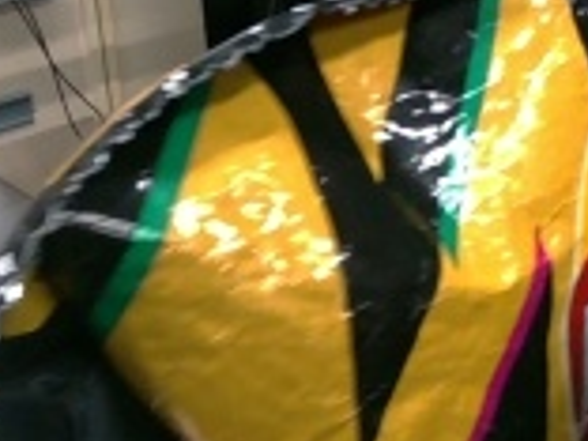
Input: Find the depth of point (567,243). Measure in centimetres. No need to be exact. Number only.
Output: 10
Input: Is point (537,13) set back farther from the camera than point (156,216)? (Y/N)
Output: Y
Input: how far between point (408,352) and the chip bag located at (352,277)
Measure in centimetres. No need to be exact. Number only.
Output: 1
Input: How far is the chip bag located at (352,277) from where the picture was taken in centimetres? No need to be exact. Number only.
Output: 9
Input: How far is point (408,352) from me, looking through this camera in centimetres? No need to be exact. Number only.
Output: 9
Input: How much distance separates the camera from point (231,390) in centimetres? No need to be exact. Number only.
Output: 9
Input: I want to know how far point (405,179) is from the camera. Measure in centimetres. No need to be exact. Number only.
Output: 10
